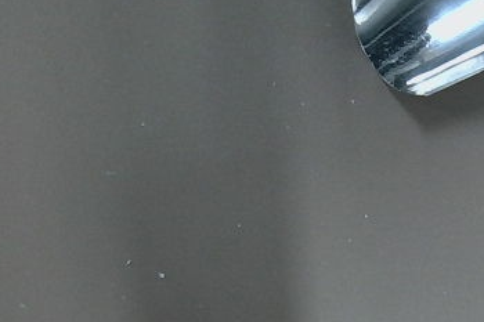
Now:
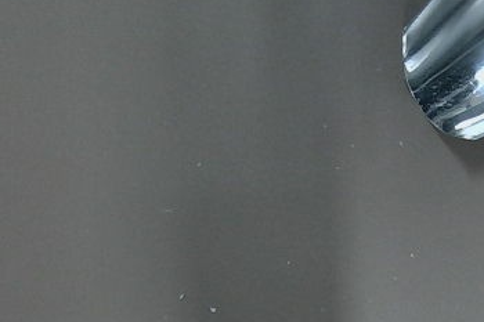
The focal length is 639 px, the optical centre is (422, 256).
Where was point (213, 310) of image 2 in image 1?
[161, 275]
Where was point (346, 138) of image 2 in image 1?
[296, 96]
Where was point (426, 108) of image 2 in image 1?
[378, 64]
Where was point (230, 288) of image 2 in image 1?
[178, 252]
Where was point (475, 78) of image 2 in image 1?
[426, 32]
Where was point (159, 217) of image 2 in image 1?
[102, 180]
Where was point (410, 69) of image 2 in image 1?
[359, 23]
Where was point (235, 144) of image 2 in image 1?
[180, 103]
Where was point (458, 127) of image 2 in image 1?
[410, 83]
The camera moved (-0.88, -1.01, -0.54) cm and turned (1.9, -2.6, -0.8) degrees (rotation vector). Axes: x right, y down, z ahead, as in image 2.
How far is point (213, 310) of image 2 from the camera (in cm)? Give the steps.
In image 1: (161, 275)
Lens distortion: small
Corrected for the turn = (161, 275) rotated by (-1.9, 2.6, 0.8) degrees = (194, 292)
Disparity in x = 194 - 213 = -19 px
Pixels from centre = 194 - 422 = -228 px
Depth = (focal length · move right - pixels from centre · move ahead) / disparity = (639 · (-0.88) - (-228) · (-0.54)) / (-19) = (-562.32 - 123.12) / (-19) = -685.44 / (-19) = 36.1 cm
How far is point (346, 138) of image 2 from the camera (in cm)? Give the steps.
In image 1: (296, 96)
Lens distortion: small
Corrected for the turn = (296, 96) rotated by (-1.9, 2.6, 0.8) degrees = (329, 118)
Disparity in y = 118 - 138 = -20 px
Pixels from centre = 118 - 256 = -138 px
Depth = (focal length · move down - pixels from centre · move ahead) / disparity = (639 · (-1.01) - (-138) · (-0.54)) / (-20) = (-645.39 - 74.52) / (-20) = -719.91 / (-20) = 36.0 cm
